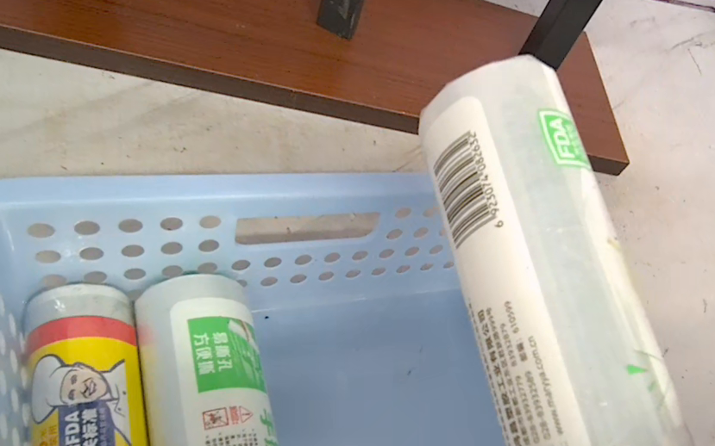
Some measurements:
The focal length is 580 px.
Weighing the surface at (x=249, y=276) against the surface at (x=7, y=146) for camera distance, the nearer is the surface at (x=249, y=276).
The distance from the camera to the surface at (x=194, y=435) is 226 mm.
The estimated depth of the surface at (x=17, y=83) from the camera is 360 mm.
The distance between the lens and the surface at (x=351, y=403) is 294 mm.
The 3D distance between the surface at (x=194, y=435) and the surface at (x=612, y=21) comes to 577 mm.
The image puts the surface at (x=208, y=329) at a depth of 251 mm.
